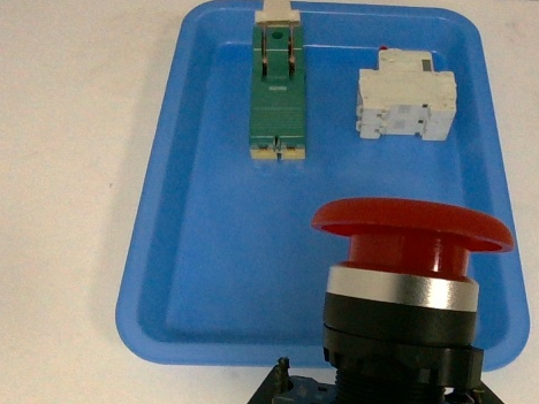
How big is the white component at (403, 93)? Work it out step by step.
Actual size ≈ 7.5 cm
Edges: (358, 93), (455, 95)
Apparent size = sqrt((455 - 358)^2 + (95 - 93)^2) = 97 px
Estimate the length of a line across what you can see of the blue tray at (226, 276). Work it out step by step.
Actual size ≈ 25.7 cm
Edges: (145, 179), (507, 192)
Apparent size = sqrt((507 - 145)^2 + (192 - 179)^2) = 362 px
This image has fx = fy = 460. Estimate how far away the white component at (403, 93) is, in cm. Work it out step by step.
Depth = focal length * actual size / apparent size = 460 * 7.5 / 97 = 35.6 cm
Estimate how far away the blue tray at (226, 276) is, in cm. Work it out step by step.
Depth = focal length * actual size / apparent size = 460 * 25.7 / 362 = 32.7 cm
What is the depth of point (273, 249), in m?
0.337
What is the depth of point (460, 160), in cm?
37.1
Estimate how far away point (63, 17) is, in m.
0.433
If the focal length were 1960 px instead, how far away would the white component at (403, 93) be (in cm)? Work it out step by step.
Depth = focal length * actual size / apparent size = 1960 * 7.5 / 97 = 151.5 cm
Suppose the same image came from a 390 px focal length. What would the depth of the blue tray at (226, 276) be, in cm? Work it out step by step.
Depth = focal length * actual size / apparent size = 390 * 25.7 / 362 = 27.7 cm
